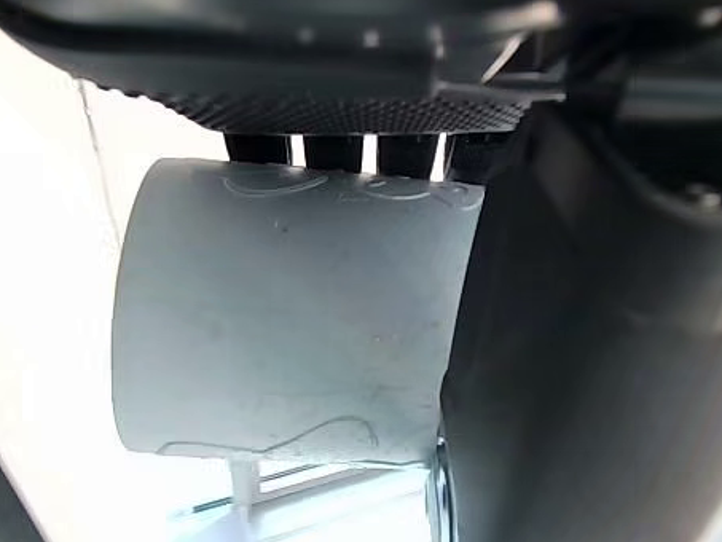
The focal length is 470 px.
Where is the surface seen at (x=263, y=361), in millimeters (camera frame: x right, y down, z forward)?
(-17, 16, 84)

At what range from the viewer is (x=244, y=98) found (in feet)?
0.210

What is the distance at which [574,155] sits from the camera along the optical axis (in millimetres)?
46

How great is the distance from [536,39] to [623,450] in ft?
0.139

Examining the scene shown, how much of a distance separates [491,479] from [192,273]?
0.058 meters

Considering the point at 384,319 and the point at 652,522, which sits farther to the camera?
the point at 384,319

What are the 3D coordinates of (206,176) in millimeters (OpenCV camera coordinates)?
(-30, -18, 91)

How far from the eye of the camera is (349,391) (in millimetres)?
84

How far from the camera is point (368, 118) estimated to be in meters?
0.075

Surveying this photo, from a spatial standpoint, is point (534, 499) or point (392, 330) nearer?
point (534, 499)

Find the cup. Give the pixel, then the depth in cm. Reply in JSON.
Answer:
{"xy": [289, 314], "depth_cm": 8.4}

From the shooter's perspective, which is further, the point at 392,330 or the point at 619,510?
the point at 392,330

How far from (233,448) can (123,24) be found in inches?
2.80

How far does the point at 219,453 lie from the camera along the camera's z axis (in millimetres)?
91

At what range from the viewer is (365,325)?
0.275ft

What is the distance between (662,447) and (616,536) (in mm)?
14

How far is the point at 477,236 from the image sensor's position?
0.208 feet

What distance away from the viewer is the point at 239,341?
8.4 centimetres
